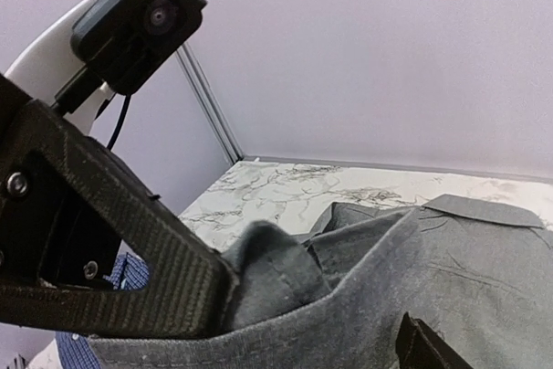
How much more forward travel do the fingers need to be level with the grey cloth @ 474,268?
154 mm more.
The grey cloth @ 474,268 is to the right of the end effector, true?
yes
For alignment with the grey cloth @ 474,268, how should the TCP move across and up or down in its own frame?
Shift 209 mm to the right and 111 mm down.
